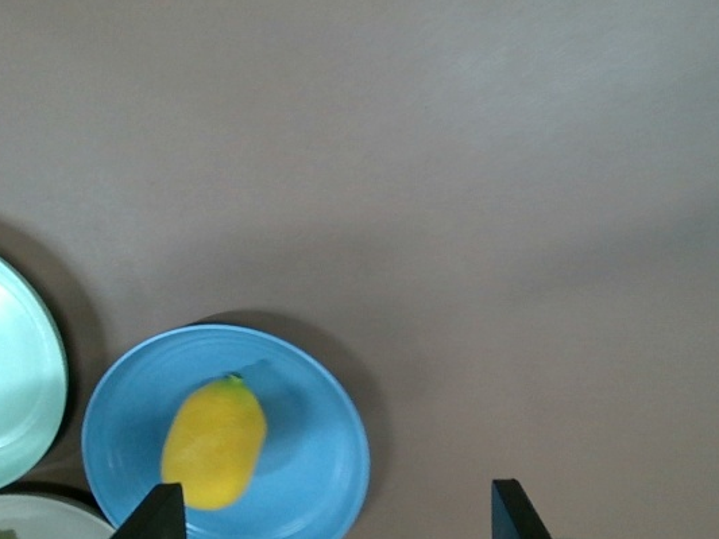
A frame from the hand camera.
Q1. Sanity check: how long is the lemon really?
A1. 83mm.

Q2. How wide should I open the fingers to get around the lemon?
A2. 57mm.

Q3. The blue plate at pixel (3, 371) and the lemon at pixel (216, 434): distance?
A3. 171mm.

